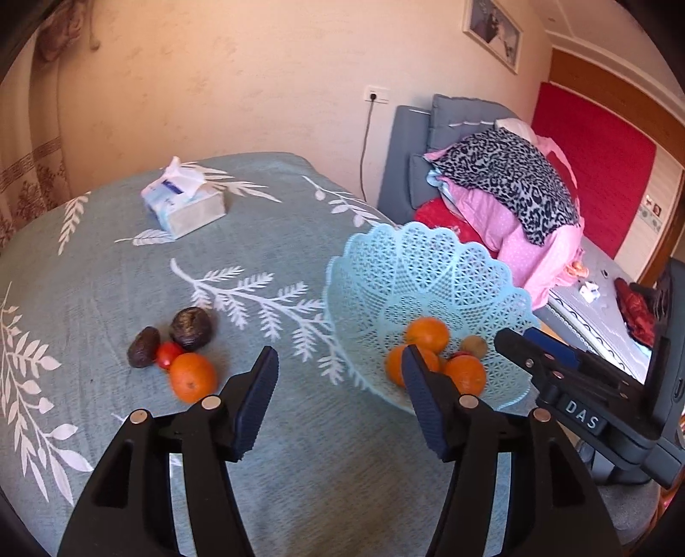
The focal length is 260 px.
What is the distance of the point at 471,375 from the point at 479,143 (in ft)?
5.163

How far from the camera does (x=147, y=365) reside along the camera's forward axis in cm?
17.3

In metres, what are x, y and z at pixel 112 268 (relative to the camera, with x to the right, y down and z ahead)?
(-0.291, -0.018, 0.245)

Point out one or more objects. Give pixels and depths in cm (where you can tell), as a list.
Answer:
- light blue lattice basket [428, 274]: 29.6 cm
- tissue box [184, 202]: 29.2 cm
- small tomato [167, 354]: 17.6 cm
- leaf-patterned tablecloth [107, 279]

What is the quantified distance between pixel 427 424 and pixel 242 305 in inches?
8.46

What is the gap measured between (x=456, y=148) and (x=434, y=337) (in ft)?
4.852

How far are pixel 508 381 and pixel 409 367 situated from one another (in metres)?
0.150

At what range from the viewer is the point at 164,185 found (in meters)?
0.316

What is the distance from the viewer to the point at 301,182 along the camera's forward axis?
47.2cm

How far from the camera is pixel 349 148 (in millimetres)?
1320

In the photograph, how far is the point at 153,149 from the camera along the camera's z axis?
76.4 cm

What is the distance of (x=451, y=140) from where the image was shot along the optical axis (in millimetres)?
1321

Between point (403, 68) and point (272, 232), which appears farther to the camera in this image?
point (403, 68)

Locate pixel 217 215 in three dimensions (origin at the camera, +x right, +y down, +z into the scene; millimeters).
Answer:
(-177, -98, 345)

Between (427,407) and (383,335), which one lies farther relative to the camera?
(383,335)

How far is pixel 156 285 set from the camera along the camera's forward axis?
244 millimetres

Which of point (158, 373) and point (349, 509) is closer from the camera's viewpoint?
point (349, 509)

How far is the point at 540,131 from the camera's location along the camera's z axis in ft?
7.325
